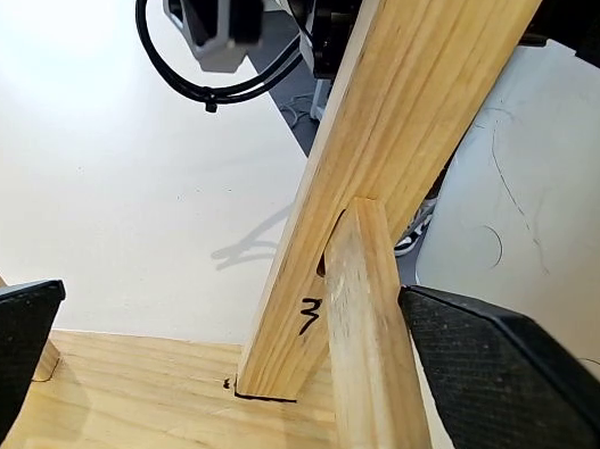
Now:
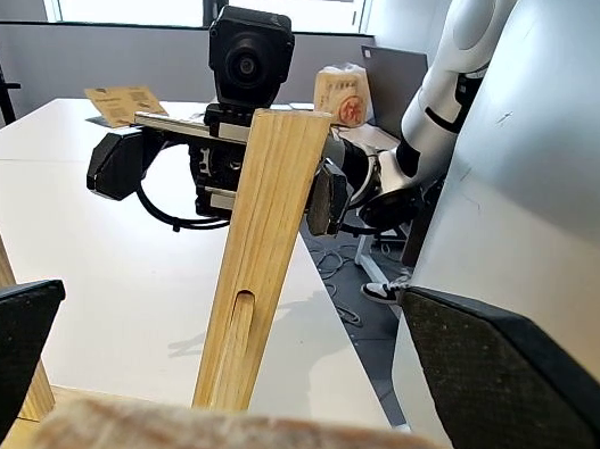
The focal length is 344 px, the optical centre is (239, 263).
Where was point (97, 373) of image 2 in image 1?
hidden
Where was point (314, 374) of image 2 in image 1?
hidden
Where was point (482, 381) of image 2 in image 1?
on the gripper
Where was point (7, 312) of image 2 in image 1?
on the gripper
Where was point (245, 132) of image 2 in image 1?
out of view
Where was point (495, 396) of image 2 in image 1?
on the gripper
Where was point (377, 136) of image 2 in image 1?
out of view
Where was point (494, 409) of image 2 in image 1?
on the gripper
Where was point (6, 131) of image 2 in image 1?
out of view
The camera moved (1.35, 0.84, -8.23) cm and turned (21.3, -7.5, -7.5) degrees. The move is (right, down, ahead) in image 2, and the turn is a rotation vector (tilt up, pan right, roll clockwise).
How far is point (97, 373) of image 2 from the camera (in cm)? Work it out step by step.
Same point in image 1: hidden, so can't triangulate
Depth by eye ≈ 30.8 cm
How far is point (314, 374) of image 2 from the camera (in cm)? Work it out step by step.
Same point in image 1: hidden, so can't triangulate
Depth by eye ≈ 31.9 cm
